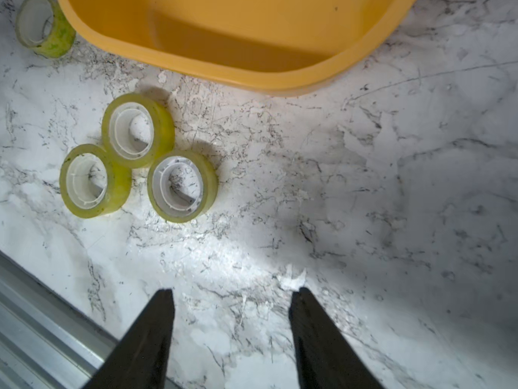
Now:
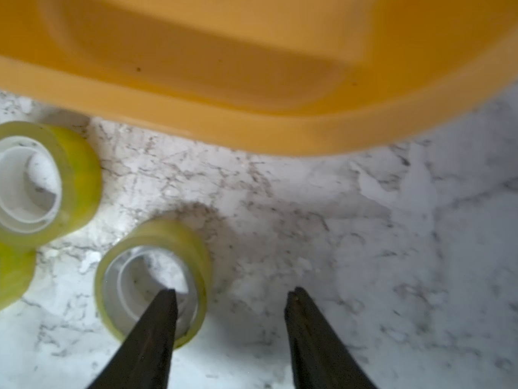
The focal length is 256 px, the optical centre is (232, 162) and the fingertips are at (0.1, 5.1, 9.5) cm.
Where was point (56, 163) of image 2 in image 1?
[151, 118]
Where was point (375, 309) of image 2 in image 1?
[352, 228]
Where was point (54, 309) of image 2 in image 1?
[140, 216]
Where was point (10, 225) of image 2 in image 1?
[122, 154]
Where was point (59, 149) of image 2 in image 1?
[153, 109]
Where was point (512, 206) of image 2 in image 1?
[458, 159]
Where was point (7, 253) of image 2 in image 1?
[118, 173]
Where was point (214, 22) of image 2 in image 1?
[250, 32]
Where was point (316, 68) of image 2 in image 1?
[314, 59]
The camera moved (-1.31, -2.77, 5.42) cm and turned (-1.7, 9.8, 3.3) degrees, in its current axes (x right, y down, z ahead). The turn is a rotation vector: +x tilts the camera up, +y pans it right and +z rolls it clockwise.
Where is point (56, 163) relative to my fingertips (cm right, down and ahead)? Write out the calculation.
In image 1: (151, 118)
Lens distortion: small, but non-square pixels can throw off triangulation
Depth by eye ≈ 9.8 cm
Right of the camera = (x - centre x) * depth / focal length = (56 - 232) * 9.8 / 256 = -6.7 cm
Down from the camera = (y - centre y) * depth / focal length = (163 - 162) * 9.8 / 256 = 0.0 cm
From the fingertips = (right, down, depth) - fingertips = (-6.7, 0.0, 9.8) - (0.1, 5.1, 9.5) = (-6.8, -5.1, 0.3) cm
Between the fingers? no
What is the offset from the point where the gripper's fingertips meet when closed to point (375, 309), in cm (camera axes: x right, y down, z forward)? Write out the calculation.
In image 1: (352, 228)
Lens distortion: small
Corrected for the turn = (352, 228) rotated by (1.7, -9.8, -3.3) degrees = (305, 211)
Parallax in y = 211 - 309 = -98 px
Pixels from centre = 211 - 162 = 49 px
Depth = (focal length * move down - pixels from centre * move ahead) / parallax = (256 * (-2.77) - 49 * 5.42) / (-98) = (-709.12 - 265.58) / (-98) = -974.7 / (-98) = 9.9 cm
Right of the camera ≈ 5.6 cm
Down from the camera ≈ 5.3 cm
From the fingertips = (right, down, depth) - fingertips = (5.6, 5.3, 9.9) - (0.1, 5.1, 9.5) = (5.5, 0.2, 0.4) cm
Between the fingers? no
